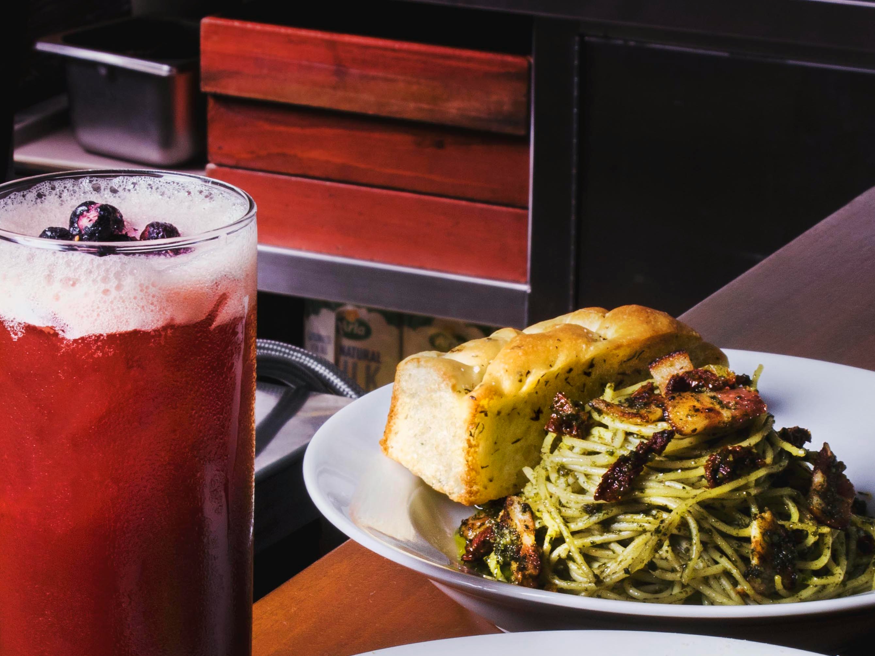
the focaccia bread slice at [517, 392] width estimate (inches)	2
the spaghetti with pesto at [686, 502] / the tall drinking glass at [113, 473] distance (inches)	10
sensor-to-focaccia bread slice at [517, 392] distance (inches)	40
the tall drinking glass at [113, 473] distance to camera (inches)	31
